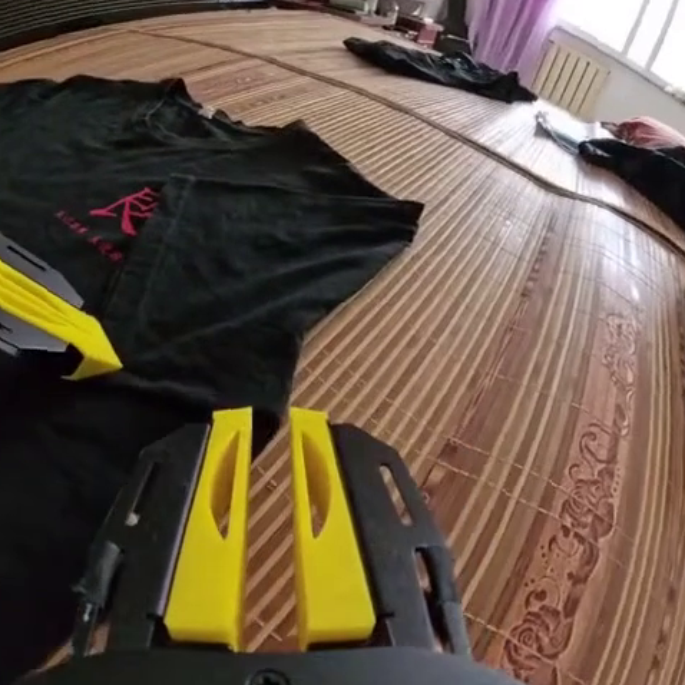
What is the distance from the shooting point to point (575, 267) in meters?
0.477

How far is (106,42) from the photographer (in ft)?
2.608

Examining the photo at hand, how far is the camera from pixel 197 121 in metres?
0.510

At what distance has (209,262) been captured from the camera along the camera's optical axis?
34.0cm

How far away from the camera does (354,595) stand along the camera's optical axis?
0.207 ft

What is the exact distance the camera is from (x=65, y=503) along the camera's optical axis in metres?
0.197

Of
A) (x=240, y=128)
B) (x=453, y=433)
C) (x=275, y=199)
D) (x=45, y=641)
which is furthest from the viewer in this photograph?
(x=240, y=128)

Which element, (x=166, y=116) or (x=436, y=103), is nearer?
(x=166, y=116)

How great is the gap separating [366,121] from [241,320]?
50.0cm

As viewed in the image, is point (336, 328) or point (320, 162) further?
point (320, 162)

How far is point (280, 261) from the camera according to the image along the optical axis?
1.182ft

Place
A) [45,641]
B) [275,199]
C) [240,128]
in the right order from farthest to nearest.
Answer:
[240,128], [275,199], [45,641]

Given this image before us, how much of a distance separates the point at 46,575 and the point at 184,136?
0.529m

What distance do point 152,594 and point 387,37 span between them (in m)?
1.896

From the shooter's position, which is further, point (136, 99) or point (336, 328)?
point (136, 99)

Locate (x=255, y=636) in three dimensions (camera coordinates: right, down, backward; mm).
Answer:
(-41, 160, -180)

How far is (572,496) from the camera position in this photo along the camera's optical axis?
0.260 m

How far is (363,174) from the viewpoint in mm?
509

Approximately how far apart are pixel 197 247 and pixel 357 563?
0.336 metres

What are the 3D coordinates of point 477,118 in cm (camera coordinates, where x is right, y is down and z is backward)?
(32.6, -50.8, -83.7)

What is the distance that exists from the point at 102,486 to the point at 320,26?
1.718 meters

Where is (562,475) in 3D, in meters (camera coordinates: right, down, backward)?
(0.167, 0.094, -0.272)

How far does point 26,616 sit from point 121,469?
0.365ft
